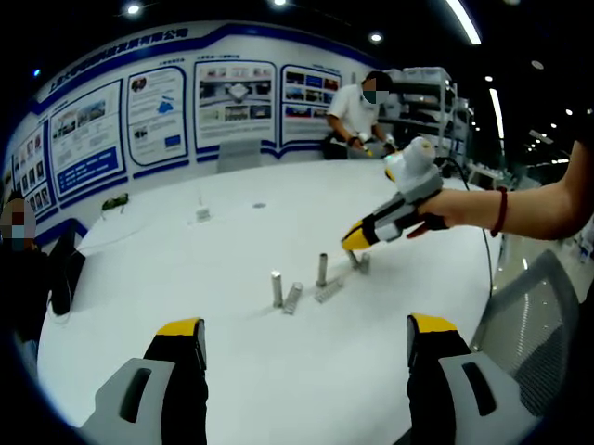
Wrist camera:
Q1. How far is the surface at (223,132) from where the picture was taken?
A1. 1863 mm.

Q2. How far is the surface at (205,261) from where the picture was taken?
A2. 343 mm.

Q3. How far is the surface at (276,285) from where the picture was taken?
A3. 239 mm.

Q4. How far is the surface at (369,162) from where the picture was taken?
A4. 1395 mm.

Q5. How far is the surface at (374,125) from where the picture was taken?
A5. 1529 mm.

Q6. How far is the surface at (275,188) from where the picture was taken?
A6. 735 mm.

